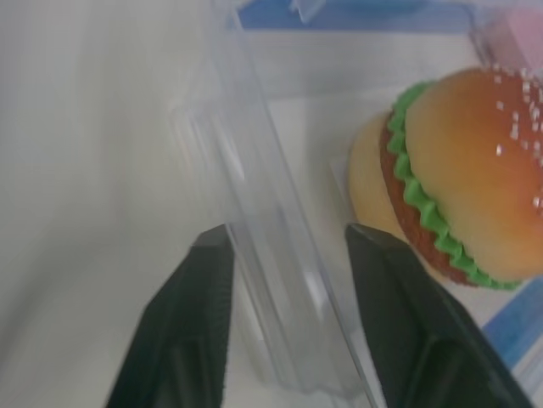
Is pixel (155,303) nearer than 11 centimeters to the camera or not? Answer yes or no.

yes

From pixel (101,155), how far is pixel (153,131) (cm)?

I'd say 2.2 centimeters.

How much distance separates the camera from pixel (114,211) (cm)?

Close to 11.7 centimeters.

From where this photo was taken, how far away is pixel (349,249) (cm)?

Depth: 11.1 centimeters.

What depth does the camera see pixel (101,155) at (cm)?

Maybe 12.0 centimeters.

What's the camera depth reading for pixel (153,131) (cm)?

About 13.1 centimeters.

